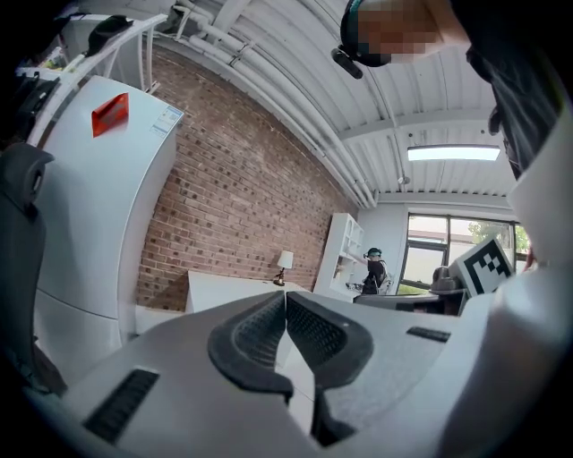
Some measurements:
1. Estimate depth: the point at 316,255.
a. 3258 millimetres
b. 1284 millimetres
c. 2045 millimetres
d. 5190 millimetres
c
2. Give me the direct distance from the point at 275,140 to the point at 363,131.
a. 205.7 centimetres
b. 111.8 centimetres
b
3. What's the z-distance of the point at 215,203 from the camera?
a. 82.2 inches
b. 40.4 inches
b
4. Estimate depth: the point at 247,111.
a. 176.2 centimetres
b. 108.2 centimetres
b
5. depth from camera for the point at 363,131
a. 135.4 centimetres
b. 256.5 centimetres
a
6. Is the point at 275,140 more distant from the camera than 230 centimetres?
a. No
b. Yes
a
